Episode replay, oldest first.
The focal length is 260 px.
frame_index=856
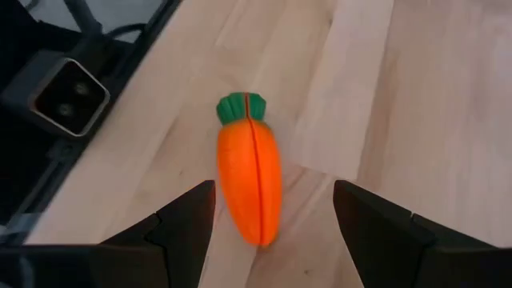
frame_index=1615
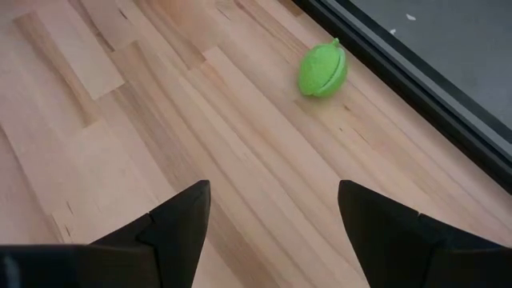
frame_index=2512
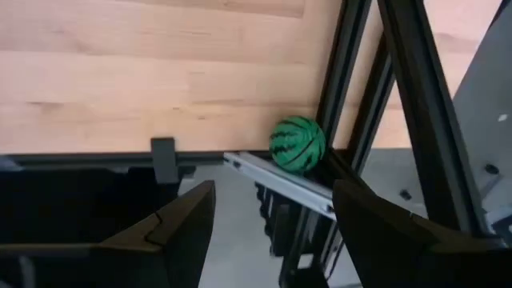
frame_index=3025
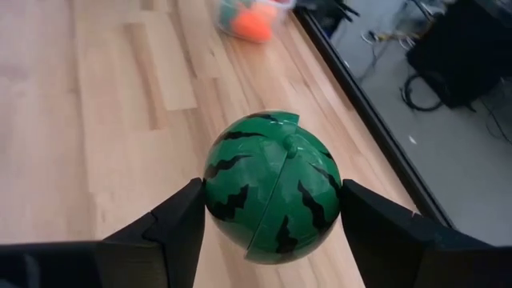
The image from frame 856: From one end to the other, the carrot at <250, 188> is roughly 0.087 m.
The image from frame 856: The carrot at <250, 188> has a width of 0.034 m.
